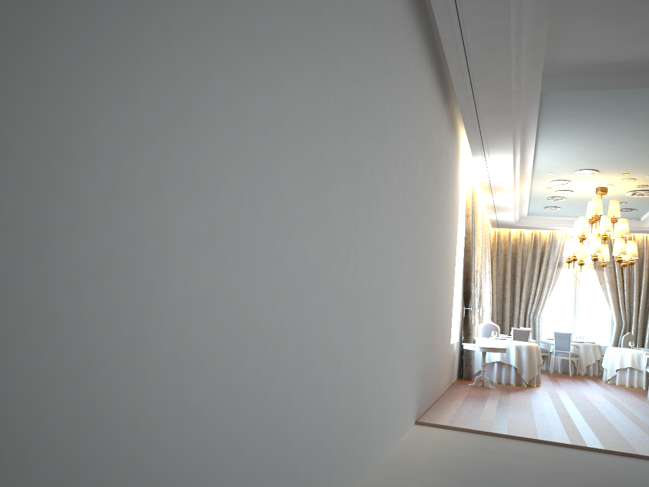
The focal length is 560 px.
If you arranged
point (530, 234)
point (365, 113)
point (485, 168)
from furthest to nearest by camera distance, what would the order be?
point (530, 234) > point (485, 168) > point (365, 113)

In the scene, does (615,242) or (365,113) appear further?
(615,242)

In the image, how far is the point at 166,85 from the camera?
5.80 feet

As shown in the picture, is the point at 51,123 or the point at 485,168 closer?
the point at 51,123

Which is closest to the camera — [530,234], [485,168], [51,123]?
[51,123]

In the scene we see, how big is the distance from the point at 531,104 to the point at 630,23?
1.86 meters

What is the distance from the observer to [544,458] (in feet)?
18.2

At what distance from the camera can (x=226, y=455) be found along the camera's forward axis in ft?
7.41

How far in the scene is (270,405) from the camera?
2.65 m

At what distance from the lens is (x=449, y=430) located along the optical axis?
6.47 metres

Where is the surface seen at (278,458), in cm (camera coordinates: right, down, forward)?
(-23, 106, 277)

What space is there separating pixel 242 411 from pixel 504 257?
16.2 m

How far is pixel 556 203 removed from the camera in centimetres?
1429

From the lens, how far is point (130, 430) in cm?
168

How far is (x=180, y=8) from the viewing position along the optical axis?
1822 mm

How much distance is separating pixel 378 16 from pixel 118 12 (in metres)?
3.01

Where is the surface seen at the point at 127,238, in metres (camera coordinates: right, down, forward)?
(-0.57, -0.02, 1.63)

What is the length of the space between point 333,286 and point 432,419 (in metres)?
4.09

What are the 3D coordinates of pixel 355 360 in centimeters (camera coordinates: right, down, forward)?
(23, 84, 404)

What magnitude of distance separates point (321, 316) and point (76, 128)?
6.81 ft

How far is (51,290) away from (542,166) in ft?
36.0

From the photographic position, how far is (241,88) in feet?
7.34

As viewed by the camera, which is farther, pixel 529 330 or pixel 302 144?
pixel 529 330
